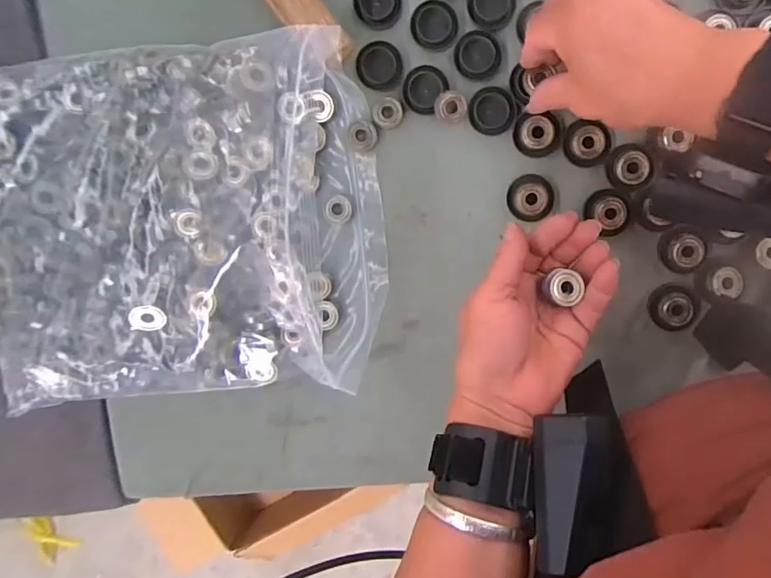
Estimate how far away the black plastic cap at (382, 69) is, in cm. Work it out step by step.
Edge pixels: (379, 40), (379, 91)
Actual span ≈ 3.5 cm
Span in pixels = 91 - 40 = 51 px
Focal length ≈ 510 px
Depth = focal length × actual span / span in pixels = 510 × 3.5 / 51 = 35.0 cm
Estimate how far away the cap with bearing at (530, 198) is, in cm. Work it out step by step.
Edge pixels: (506, 198), (555, 198)
Actual span ≈ 3.3 cm
Span in pixels = 555 - 506 = 49 px
Depth = focal length × actual span / span in pixels = 510 × 3.3 / 49 = 34.3 cm
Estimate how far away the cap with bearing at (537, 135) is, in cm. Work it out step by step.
Edge pixels: (512, 135), (561, 135)
Actual span ≈ 3.3 cm
Span in pixels = 561 - 512 = 49 px
Depth = focal length × actual span / span in pixels = 510 × 3.3 / 49 = 34.3 cm
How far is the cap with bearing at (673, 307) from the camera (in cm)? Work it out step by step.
Edge pixels: (647, 306), (700, 306)
Actual span ≈ 3.7 cm
Span in pixels = 700 - 647 = 53 px
Depth = focal length × actual span / span in pixels = 510 × 3.7 / 53 = 35.6 cm
